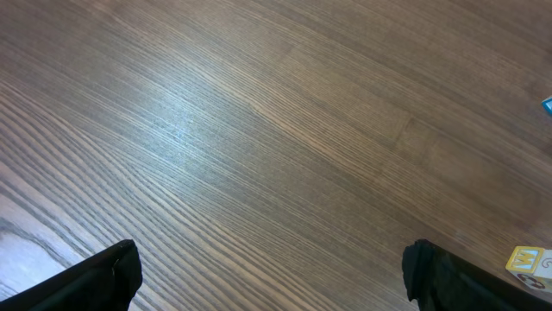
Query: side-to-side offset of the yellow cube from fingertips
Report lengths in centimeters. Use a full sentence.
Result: Lining my fingers up with the yellow cube takes a sideways move of 25.0 centimetres to the right.
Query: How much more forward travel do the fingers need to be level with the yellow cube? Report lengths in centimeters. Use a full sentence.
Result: The approach depth from the fingertips to the yellow cube is about 12.9 centimetres.
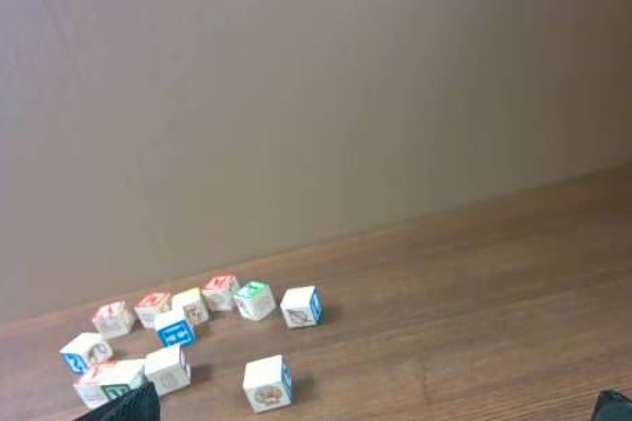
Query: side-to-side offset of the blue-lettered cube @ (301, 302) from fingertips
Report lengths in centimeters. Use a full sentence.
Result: Lining my fingers up with the blue-lettered cube @ (301, 302) takes a sideways move of 7.5 centimetres to the left.
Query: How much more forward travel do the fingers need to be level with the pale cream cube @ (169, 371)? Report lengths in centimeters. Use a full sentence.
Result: The approach depth from the fingertips to the pale cream cube @ (169, 371) is about 24.1 centimetres.
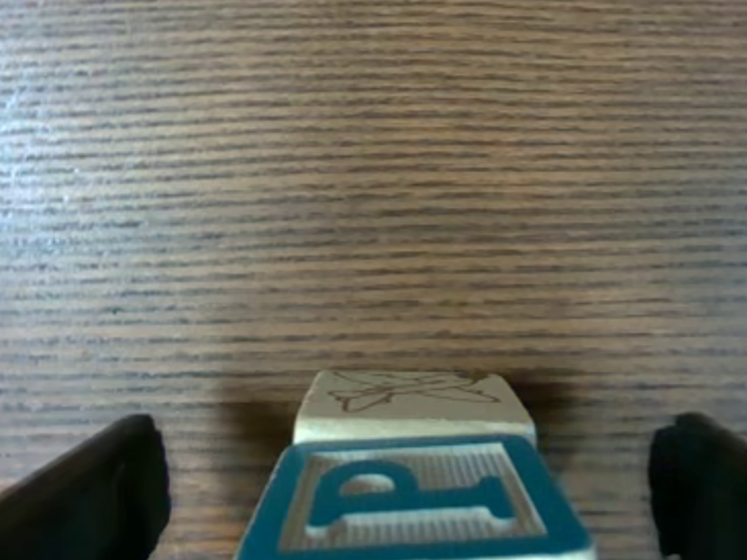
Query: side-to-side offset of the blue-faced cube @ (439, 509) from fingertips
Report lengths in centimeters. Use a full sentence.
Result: Lining my fingers up with the blue-faced cube @ (439, 509) takes a sideways move of 0.3 centimetres to the right.
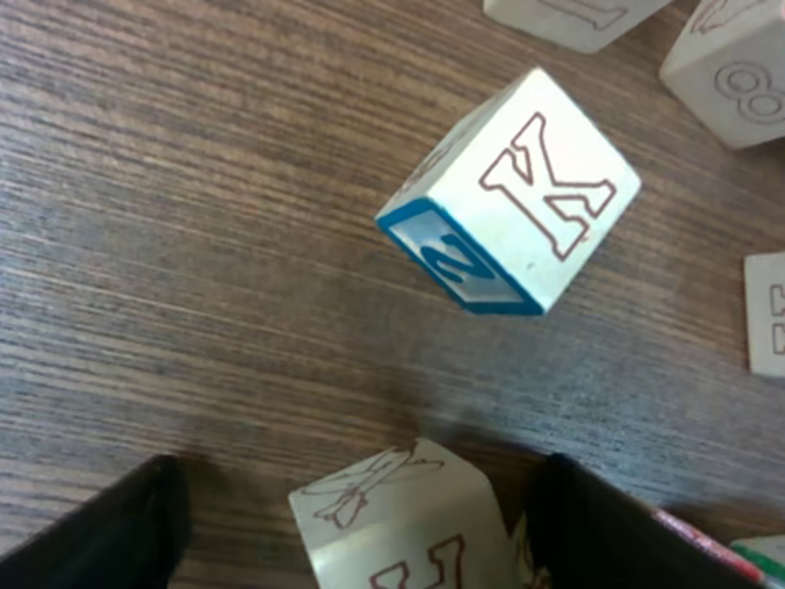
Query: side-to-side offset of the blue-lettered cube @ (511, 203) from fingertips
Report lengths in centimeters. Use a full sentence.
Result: Lining my fingers up with the blue-lettered cube @ (511, 203) takes a sideways move of 2.5 centimetres to the right.
